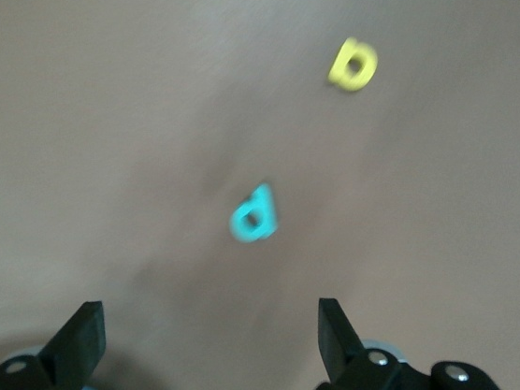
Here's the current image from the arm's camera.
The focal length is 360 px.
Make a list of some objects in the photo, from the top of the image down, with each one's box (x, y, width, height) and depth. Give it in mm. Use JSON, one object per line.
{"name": "yellow plastic letter", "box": [328, 37, 50, 55], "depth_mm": 217}
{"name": "cyan plastic letter", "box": [229, 183, 49, 60], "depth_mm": 230}

